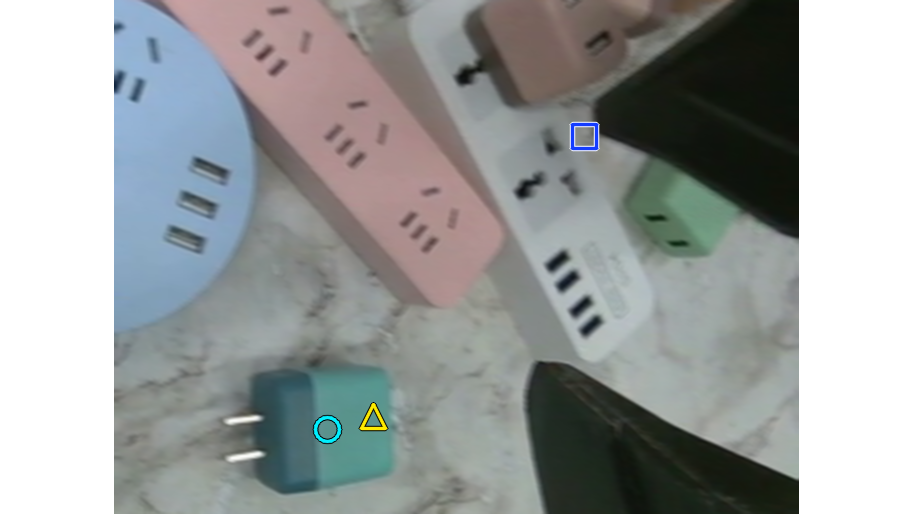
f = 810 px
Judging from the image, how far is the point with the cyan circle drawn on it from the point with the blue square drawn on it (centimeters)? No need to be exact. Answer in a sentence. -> The direct distance between the point with the cyan circle drawn on it and the point with the blue square drawn on it works out to 18 cm.
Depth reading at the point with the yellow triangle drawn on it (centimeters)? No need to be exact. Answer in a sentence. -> The range from the camera to the point with the yellow triangle drawn on it is 29 cm.
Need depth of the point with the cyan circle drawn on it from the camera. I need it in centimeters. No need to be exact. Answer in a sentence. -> The camera's distance to the point with the cyan circle drawn on it comes out to 28 cm.
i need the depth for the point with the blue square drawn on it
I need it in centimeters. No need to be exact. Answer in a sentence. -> From where the picture was taken, the point with the blue square drawn on it is about 38 cm away.
